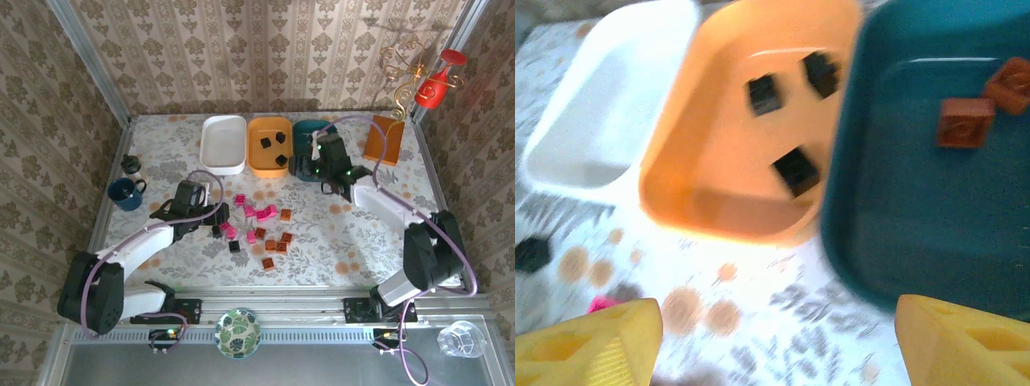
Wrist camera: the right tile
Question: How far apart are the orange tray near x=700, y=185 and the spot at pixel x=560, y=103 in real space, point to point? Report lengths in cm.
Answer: 20.0 cm

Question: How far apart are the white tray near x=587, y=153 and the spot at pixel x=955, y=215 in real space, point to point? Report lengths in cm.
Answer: 40.2 cm

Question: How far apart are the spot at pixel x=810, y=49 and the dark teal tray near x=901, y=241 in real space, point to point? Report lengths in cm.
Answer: 22.2 cm

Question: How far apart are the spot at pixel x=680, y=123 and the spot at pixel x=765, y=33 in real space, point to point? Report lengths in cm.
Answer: 13.8 cm

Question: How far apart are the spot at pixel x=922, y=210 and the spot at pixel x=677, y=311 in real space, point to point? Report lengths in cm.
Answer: 22.3 cm

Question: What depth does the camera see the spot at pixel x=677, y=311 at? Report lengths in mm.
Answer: 276 mm

